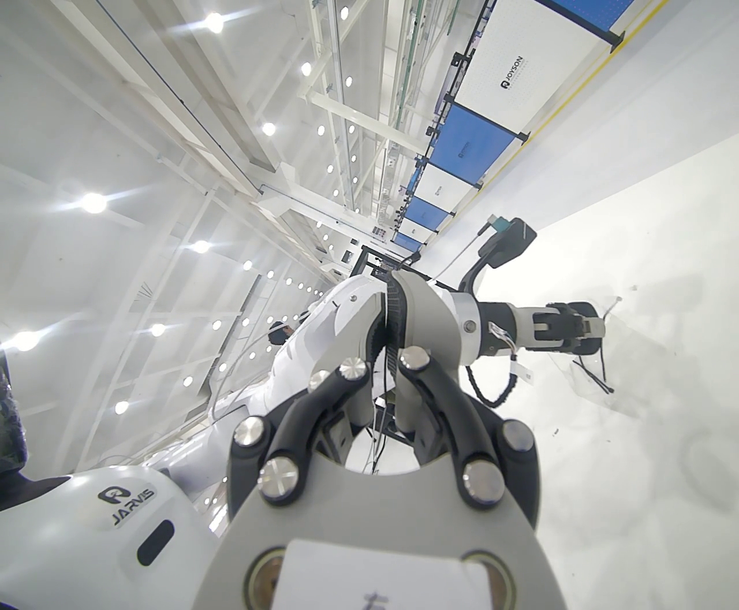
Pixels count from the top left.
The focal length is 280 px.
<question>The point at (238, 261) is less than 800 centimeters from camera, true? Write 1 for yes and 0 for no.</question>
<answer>1</answer>
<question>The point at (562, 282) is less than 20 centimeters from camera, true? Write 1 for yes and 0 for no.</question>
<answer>0</answer>
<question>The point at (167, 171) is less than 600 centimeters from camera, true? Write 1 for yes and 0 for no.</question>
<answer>1</answer>
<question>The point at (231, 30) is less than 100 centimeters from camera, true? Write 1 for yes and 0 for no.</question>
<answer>0</answer>
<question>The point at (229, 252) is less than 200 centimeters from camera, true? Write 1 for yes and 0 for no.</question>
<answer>0</answer>
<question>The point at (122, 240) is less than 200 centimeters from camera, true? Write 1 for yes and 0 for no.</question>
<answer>0</answer>
